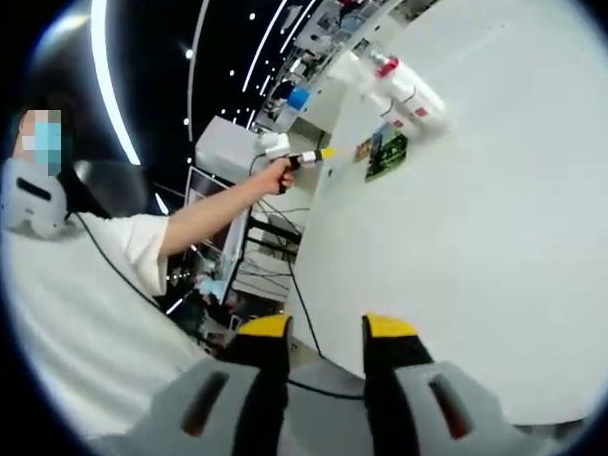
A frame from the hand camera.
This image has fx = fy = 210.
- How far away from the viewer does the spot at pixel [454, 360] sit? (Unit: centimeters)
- 13.1 centimeters.
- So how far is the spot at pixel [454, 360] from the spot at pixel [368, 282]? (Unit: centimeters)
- Roughly 18.0 centimeters in a straight line.
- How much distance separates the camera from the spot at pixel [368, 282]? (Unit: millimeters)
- Somewhere near 299 millimeters.
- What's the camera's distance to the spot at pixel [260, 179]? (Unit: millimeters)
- About 517 millimeters from the camera.
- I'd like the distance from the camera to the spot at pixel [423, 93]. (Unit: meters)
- About 0.216 meters.
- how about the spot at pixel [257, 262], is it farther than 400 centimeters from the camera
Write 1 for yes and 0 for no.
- 0
